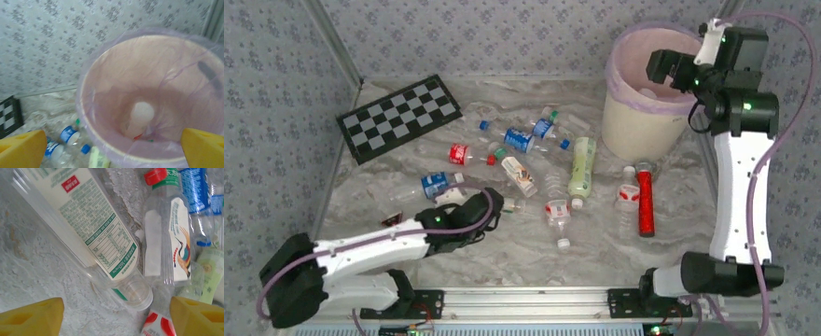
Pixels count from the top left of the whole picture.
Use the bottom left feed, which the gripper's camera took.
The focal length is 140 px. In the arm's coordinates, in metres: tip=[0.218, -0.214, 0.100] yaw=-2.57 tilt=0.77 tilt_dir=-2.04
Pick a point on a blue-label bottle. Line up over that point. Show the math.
Blue-label bottle: pixel (196, 192)
Spot straight below the gripper: (67, 277)
Offset right in the image ≈ 0.205 m
Offset up in the image ≈ 0.123 m
Image right, in the arm's axes = (cos(yaw), sin(yaw)) = (cos(-2.57), sin(-2.57)) = (-0.841, -0.541)
Image up, in the arm's axes = (-sin(yaw), cos(yaw)) = (0.541, -0.841)
Move = offset right · image right + offset up · image up = 0.205 · (-0.841, -0.541) + 0.123 · (0.541, -0.841) = (-0.106, -0.214) m
New position = tip + move = (0.218, -0.214) + (-0.106, -0.214) = (0.112, -0.428) m
Length of the move = √((-0.106)² + (-0.214)²) = 0.239 m
Already lined up (within 0.02 m)? 0.239 ≥ 0.02, so no
